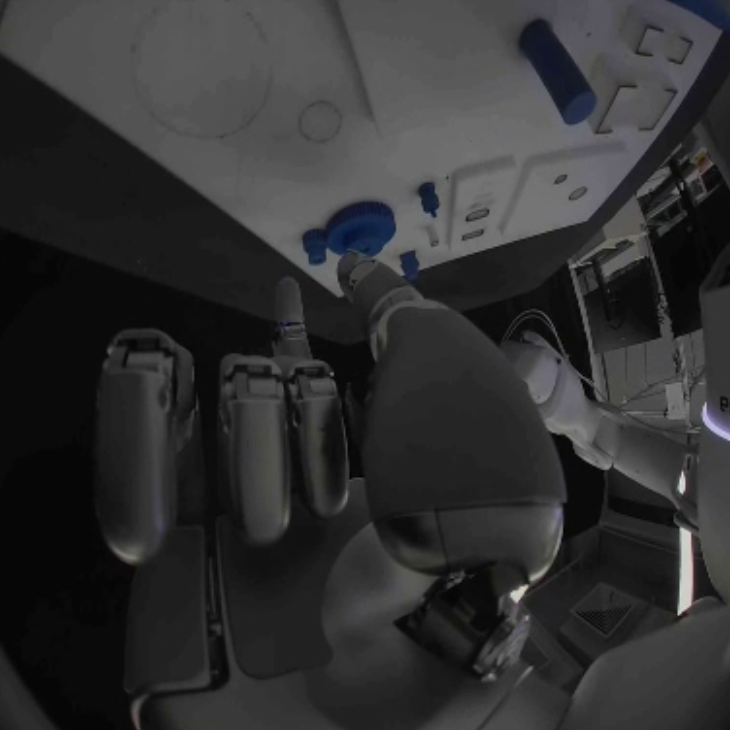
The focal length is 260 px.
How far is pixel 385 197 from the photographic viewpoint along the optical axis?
7.16 inches

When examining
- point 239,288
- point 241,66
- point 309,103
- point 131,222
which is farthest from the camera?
point 239,288

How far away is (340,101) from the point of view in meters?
0.10

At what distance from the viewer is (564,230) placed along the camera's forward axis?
0.29 meters

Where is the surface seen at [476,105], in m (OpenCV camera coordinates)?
(0.059, -0.104, 0.099)

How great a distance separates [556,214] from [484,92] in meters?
0.22

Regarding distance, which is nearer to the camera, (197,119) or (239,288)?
(197,119)

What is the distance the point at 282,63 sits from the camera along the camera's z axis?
0.247ft

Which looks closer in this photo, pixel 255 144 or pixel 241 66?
pixel 241 66

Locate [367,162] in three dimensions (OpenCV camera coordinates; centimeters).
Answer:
(0.3, -10.3, 14.5)

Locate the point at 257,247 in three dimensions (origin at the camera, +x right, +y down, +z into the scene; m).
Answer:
(-0.098, -0.085, 0.213)

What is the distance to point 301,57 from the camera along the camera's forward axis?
0.247 feet

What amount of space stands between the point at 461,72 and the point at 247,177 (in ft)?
0.41

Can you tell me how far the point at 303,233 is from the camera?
7.93 inches

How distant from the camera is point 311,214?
0.18 metres

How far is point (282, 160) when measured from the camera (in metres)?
0.13

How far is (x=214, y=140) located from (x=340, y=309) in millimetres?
338

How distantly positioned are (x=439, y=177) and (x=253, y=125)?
13.6 centimetres

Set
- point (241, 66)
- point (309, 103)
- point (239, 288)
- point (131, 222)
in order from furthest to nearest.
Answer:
point (239, 288) > point (131, 222) > point (309, 103) > point (241, 66)

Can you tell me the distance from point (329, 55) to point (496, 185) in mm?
158

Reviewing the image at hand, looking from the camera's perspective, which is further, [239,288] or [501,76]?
[239,288]

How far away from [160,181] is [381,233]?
0.547ft

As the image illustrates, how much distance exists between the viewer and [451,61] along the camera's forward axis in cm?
7.6
